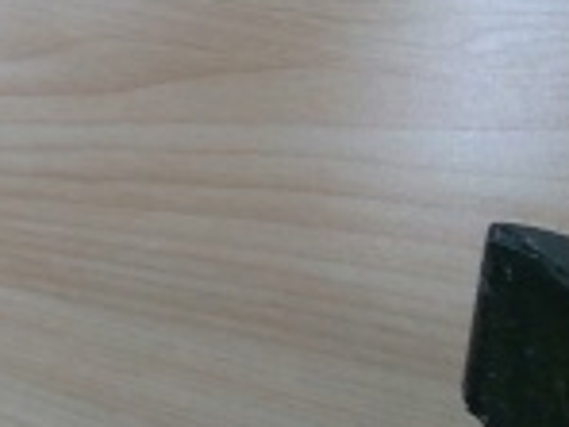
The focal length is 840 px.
Can you tell me which is farther away, pixel (367, 344) or pixel (278, 1)?
pixel (278, 1)
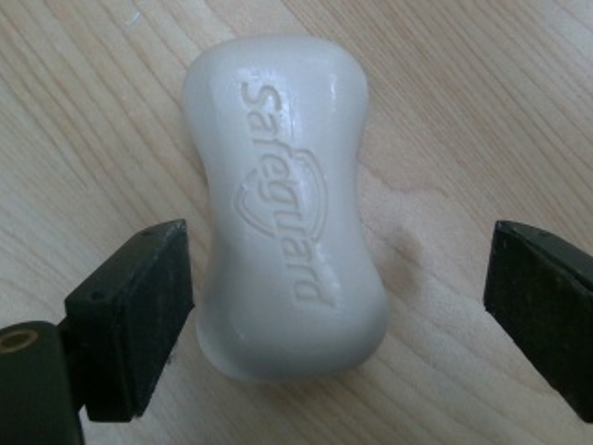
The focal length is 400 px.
Can you tell me which is farther away, pixel (184, 56) or pixel (291, 223)?
pixel (184, 56)
